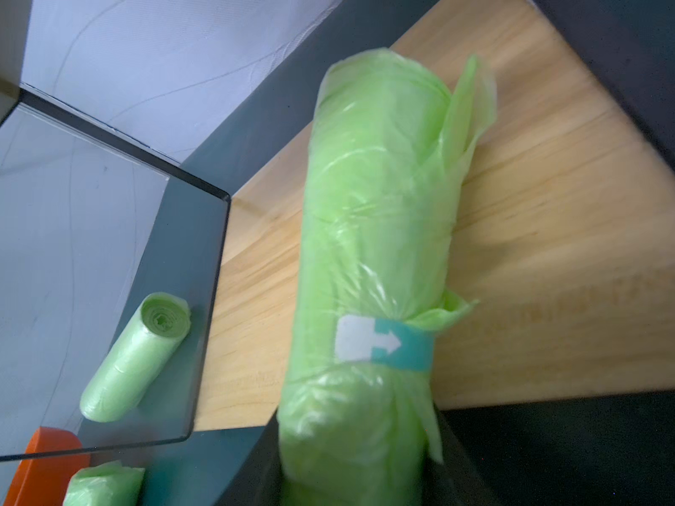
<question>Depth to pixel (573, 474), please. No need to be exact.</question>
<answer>7 cm</answer>
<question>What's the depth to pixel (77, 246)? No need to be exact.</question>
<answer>54 cm</answer>
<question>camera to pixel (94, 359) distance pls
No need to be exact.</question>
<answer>54 cm</answer>
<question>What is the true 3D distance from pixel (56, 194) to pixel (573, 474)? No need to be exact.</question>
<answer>75 cm</answer>
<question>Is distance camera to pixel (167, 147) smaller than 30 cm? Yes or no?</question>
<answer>No</answer>
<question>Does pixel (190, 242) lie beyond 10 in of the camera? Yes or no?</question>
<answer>Yes</answer>
